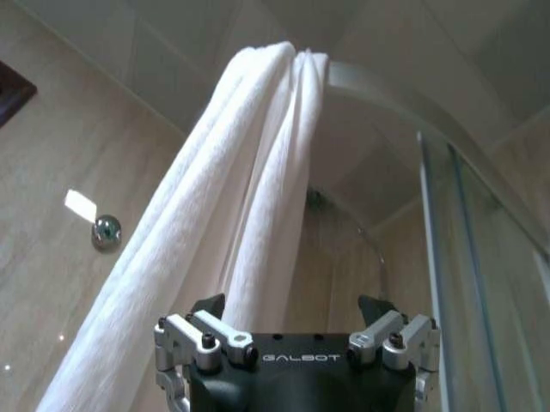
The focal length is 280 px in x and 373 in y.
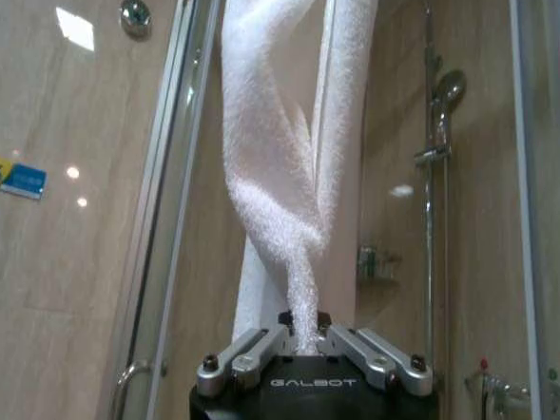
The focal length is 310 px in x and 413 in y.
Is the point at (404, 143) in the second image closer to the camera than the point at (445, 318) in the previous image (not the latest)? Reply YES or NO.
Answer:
NO
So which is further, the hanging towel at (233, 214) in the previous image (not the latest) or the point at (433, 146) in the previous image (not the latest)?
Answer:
the point at (433, 146) in the previous image (not the latest)
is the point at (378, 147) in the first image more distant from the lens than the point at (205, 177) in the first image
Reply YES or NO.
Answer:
YES
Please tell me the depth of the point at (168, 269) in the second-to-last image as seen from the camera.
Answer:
25.8 cm
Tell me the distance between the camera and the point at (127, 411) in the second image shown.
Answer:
48.4 cm
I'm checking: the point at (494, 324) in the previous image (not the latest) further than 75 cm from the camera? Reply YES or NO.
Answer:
NO
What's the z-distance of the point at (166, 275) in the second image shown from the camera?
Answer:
53.1 cm
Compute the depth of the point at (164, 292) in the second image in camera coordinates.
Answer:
52.2 cm
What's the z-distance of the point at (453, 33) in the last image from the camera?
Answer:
110.8 cm
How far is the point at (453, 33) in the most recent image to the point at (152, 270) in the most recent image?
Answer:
115.8 cm
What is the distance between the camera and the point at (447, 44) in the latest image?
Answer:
112.4 cm
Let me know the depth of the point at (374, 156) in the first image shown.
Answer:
109.5 cm
